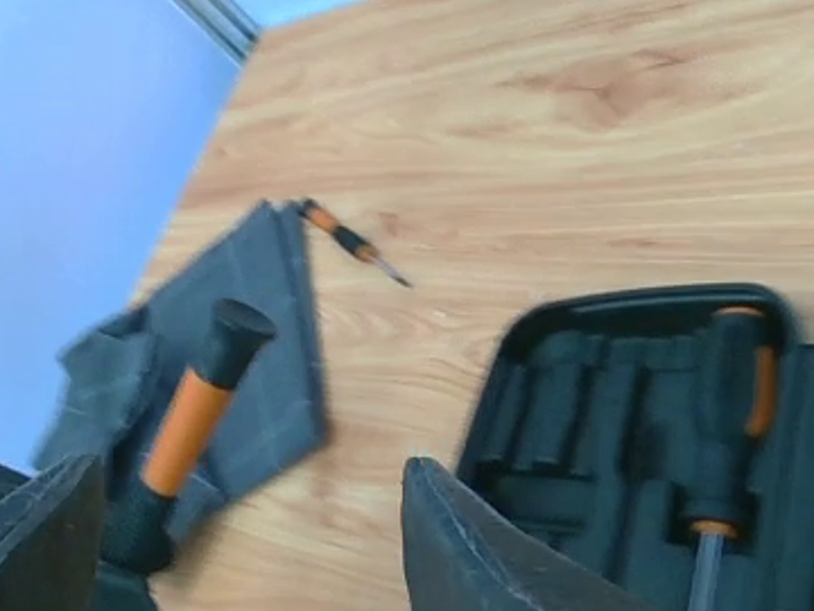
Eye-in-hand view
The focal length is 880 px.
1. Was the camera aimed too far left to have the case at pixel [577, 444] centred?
yes
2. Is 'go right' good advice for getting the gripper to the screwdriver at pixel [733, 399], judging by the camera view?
yes
